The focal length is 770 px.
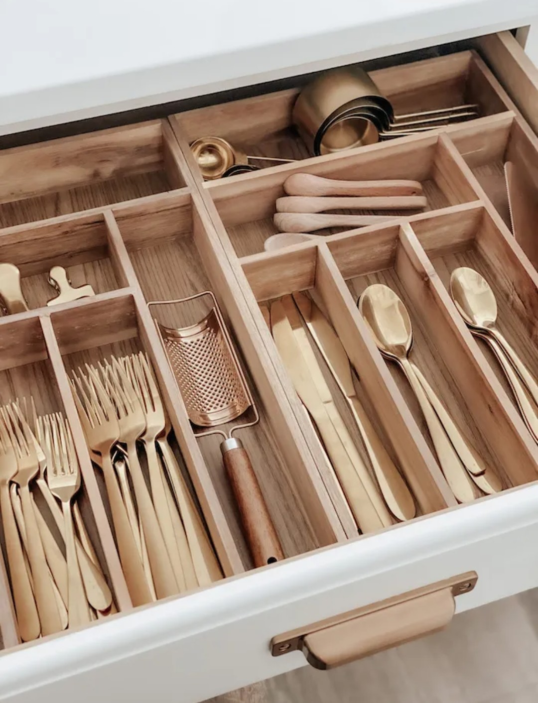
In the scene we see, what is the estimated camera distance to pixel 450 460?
771 mm

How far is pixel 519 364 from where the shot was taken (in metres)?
0.83

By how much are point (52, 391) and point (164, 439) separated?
0.49ft

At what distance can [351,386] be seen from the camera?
83 centimetres

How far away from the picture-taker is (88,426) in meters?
0.79

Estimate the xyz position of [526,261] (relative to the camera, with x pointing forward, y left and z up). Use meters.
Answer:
(0.84, -0.28, 0.10)

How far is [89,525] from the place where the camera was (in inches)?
29.9

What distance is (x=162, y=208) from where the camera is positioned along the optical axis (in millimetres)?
892

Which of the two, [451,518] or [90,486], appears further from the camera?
[90,486]

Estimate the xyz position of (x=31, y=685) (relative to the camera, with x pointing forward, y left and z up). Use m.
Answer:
(0.51, 0.16, -0.22)

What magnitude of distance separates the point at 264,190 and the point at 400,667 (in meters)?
0.71

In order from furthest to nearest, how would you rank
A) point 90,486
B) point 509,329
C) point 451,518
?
point 509,329 > point 90,486 > point 451,518

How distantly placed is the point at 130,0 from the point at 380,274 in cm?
41

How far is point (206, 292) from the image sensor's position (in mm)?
893

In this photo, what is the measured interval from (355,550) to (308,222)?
0.47 metres

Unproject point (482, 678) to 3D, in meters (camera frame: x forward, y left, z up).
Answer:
(1.12, -0.31, -0.47)

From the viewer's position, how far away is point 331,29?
29.3 inches

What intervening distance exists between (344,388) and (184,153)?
1.10ft

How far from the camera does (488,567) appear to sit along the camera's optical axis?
672 mm

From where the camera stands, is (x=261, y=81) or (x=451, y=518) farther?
(x=261, y=81)

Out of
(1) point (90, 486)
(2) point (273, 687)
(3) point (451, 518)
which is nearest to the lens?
(3) point (451, 518)

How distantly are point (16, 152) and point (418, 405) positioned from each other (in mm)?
545

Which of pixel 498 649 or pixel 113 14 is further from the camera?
pixel 498 649
